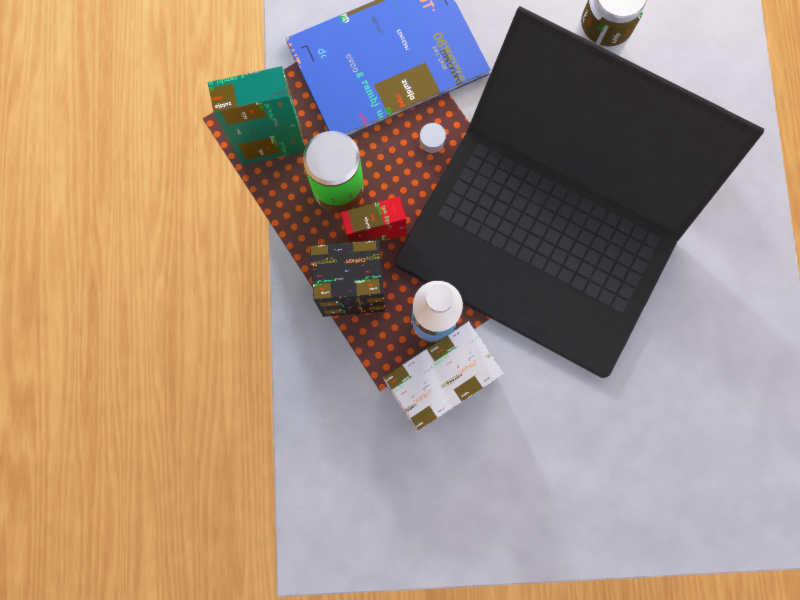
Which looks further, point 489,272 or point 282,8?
point 282,8

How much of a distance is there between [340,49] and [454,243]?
30.3 centimetres

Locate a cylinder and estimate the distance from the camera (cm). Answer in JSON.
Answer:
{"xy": [432, 137], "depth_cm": 106.7}

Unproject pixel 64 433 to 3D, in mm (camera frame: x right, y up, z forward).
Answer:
(-763, -304, 1879)

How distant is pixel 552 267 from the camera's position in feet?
3.428

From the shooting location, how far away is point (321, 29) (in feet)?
3.613

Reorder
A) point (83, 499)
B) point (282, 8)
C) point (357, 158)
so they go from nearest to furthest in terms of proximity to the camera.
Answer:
1. point (357, 158)
2. point (282, 8)
3. point (83, 499)

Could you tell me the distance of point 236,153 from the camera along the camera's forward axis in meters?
1.038

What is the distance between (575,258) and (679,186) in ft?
0.496

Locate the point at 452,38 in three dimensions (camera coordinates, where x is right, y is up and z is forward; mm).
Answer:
(70, 348, 1099)

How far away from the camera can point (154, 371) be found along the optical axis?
6.248ft

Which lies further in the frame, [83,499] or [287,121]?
[83,499]

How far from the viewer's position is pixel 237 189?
6.505 feet

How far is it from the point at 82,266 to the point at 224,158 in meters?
0.420

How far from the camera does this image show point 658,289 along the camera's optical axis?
41.50 inches

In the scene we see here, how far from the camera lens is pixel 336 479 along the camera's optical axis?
101.1cm

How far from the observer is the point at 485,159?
1.071 m

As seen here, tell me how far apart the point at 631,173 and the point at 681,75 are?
7.69 inches
